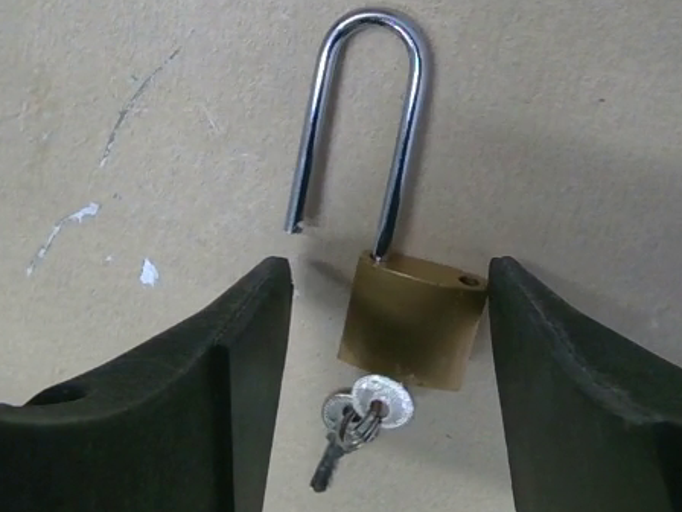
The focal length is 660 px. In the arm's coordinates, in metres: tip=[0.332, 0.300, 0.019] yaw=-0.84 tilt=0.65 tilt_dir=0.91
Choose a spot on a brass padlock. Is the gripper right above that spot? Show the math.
Brass padlock: at (417, 302)
Spot straight below the gripper: (389, 270)
Offset right in the picture ≈ 0.007 m
Offset up in the picture ≈ -0.005 m
Picture right, in the arm's axes = (cos(yaw), sin(yaw)) = (cos(-0.84), sin(-0.84)) = (0.667, -0.745)
Picture up, in the arm's axes = (-sin(yaw), cos(yaw)) = (0.745, 0.667)
Move = offset right × picture right + offset up × picture up = 0.007 × (0.667, -0.745) + (-0.005) × (0.745, 0.667) = (0.001, -0.009) m
Target = tip + move = (0.332, 0.300) + (0.001, -0.009) = (0.333, 0.291) m
Distance to move = √(0.001² + (-0.009)²) = 0.009 m
Lined up (within 0.02 m)? 0.009 < 0.02, so yes
